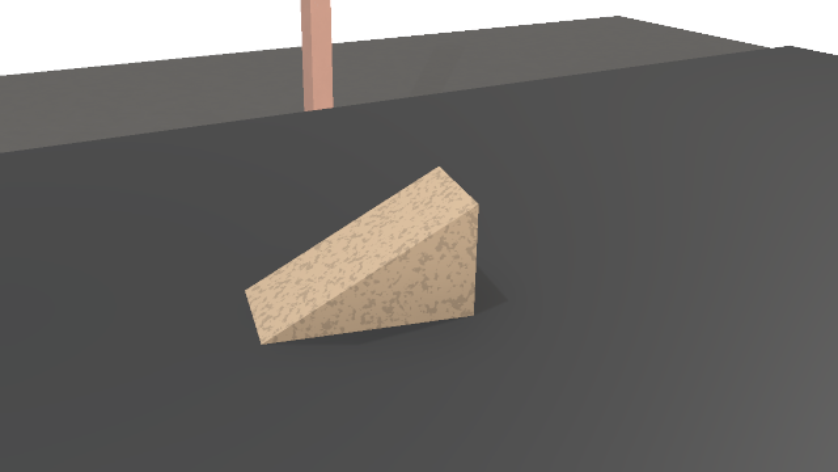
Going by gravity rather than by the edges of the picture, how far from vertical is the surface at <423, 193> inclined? roughly 61°
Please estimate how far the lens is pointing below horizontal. roughly 23°
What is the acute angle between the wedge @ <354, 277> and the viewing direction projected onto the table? roughly 72°
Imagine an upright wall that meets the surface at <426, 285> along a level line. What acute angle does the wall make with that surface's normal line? roughly 90°
